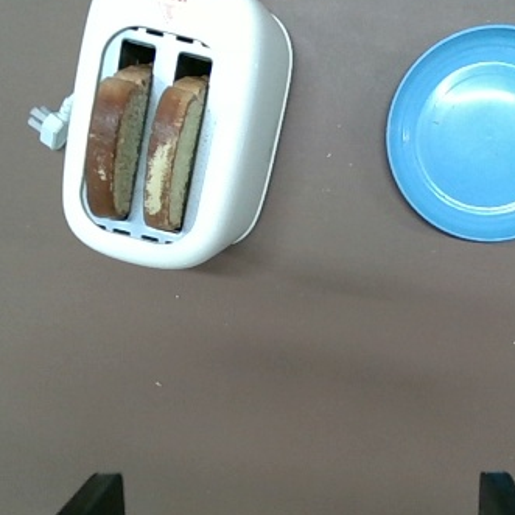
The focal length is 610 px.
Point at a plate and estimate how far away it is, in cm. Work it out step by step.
Location: (493, 117)
Endpoints: (493, 25), (493, 240)
Size in pixels = 240 - 25 = 215 px
Physical size ≈ 19.7 cm
Depth = focal length · physical size / size in pixels = 610 · 19.7 / 215 = 55.9 cm
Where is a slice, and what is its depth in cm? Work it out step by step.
Location: (120, 103)
Endpoints: (101, 217), (126, 67)
Size in pixels = √((126 - 101)² + (217 - 67)²) = 152 px
Physical size ≈ 10.5 cm
Depth = focal length · physical size / size in pixels = 610 · 10.5 / 152 = 42.1 cm
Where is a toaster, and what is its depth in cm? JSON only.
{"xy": [175, 16], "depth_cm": 41.8}
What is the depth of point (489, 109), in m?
0.57
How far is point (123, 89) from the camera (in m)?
0.39
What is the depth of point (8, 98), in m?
0.60
